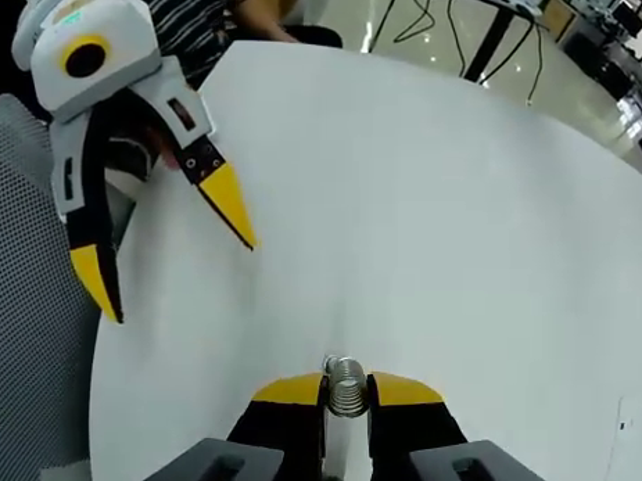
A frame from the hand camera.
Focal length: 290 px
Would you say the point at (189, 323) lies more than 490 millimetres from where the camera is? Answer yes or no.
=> no
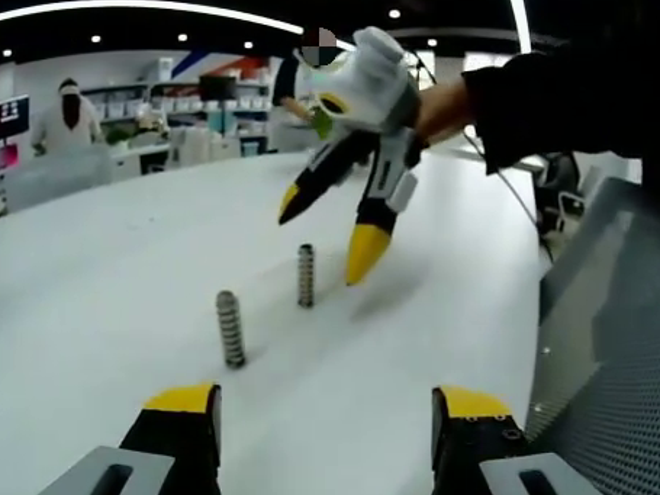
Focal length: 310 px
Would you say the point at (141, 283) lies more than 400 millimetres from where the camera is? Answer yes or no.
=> no
